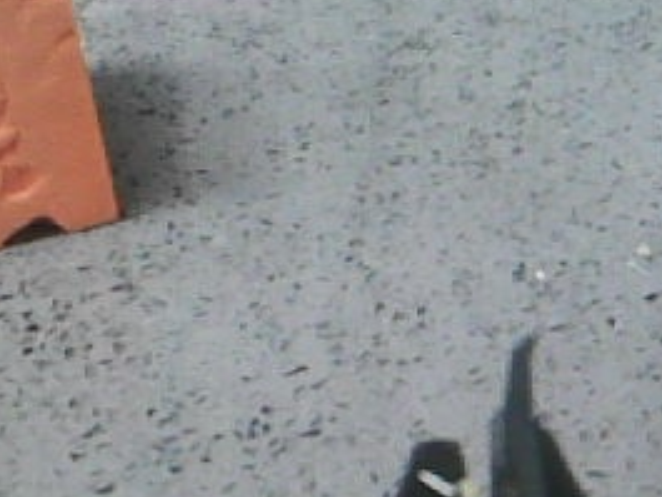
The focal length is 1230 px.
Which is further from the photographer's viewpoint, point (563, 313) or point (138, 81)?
point (138, 81)

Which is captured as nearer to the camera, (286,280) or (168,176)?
(286,280)

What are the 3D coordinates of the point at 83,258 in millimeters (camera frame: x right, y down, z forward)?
(-45, 2, 233)

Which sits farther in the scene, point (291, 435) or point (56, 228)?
point (56, 228)

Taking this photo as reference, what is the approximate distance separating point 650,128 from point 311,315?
88 mm

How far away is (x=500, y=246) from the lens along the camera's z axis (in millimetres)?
225

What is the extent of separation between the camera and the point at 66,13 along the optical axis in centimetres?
21.3

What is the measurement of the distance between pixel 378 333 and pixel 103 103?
10.0 cm

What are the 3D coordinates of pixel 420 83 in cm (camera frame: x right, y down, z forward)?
(2.0, -3.7, 27.4)

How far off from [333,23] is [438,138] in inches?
2.30

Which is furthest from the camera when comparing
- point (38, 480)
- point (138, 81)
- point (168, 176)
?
point (138, 81)

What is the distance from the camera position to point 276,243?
0.23 m

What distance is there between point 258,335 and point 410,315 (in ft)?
0.09

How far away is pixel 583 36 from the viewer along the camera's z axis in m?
0.29

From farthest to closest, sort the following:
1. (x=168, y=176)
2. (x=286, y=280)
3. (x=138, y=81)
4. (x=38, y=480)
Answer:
(x=138, y=81) → (x=168, y=176) → (x=286, y=280) → (x=38, y=480)

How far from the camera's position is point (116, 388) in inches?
8.05

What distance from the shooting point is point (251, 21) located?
0.30 metres

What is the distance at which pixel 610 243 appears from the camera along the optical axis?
8.79 inches

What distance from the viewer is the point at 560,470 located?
10.3cm

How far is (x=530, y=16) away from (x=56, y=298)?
13.7 cm

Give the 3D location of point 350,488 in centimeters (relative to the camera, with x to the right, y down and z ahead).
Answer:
(0.3, 3.5, 18.3)

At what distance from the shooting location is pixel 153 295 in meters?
0.22
